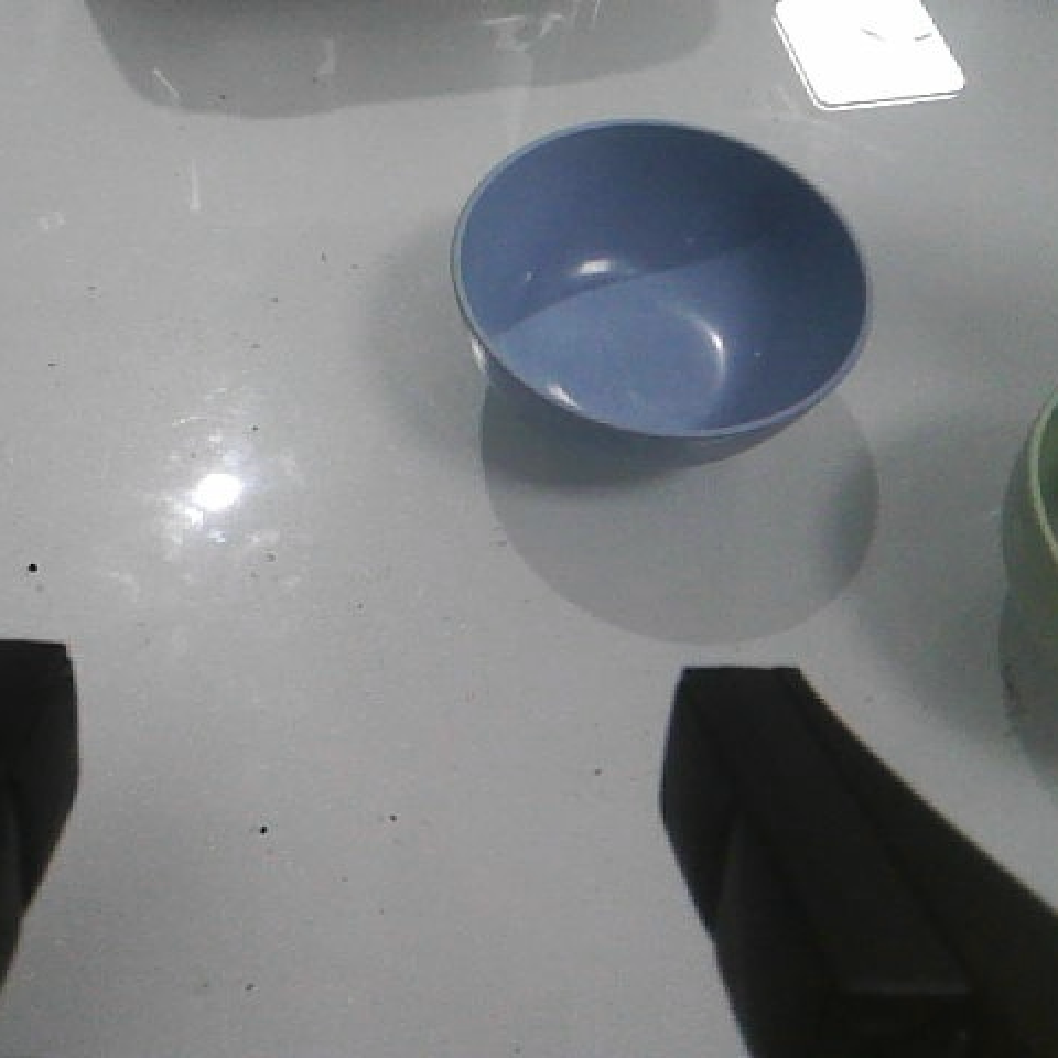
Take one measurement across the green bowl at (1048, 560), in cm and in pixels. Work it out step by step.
Actual size ≈ 7.1 cm
Edges: (1045, 406), (1045, 655)
Apparent size = 655 − 406 = 249 px
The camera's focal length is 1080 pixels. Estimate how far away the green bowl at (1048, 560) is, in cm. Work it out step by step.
Distance from the camera = focal length × actual size ÷ apparent size = 1080 × 7.1 ÷ 249 = 30.8 cm
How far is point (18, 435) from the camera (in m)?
0.385
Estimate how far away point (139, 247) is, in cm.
43.1
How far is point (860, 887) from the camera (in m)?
0.078
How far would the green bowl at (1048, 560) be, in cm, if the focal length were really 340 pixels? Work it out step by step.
Distance from the camera = focal length × actual size ÷ apparent size = 340 × 7.1 ÷ 249 = 9.7 cm
